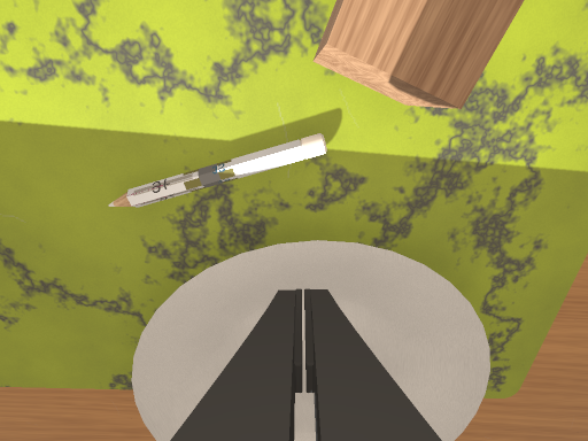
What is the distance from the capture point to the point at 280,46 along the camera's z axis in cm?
12.7

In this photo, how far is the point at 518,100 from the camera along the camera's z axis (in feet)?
0.453

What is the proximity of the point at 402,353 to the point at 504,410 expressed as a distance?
10.7 centimetres

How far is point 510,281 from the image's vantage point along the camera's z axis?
0.176 meters

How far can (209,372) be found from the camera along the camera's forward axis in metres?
0.189

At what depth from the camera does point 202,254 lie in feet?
0.538

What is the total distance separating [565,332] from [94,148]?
29.4cm

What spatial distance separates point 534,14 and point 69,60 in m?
0.197

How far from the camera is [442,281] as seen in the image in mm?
149

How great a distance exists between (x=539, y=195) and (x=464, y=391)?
12.3cm

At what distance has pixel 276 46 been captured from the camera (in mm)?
127

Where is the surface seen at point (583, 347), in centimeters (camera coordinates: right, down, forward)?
(19.2, 8.4, 19.8)

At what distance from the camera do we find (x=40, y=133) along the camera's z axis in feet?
0.452

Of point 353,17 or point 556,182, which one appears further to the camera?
point 556,182

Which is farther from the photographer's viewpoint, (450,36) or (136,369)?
(136,369)

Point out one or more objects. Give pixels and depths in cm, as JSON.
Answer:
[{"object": "block", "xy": [416, 46], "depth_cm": 8.7}, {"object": "plate", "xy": [370, 294], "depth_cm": 16.7}, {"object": "pencil", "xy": [223, 171], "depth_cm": 13.8}]

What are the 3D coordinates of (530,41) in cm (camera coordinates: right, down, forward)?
(10.2, -7.7, 12.9)

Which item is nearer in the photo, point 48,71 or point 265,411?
point 265,411
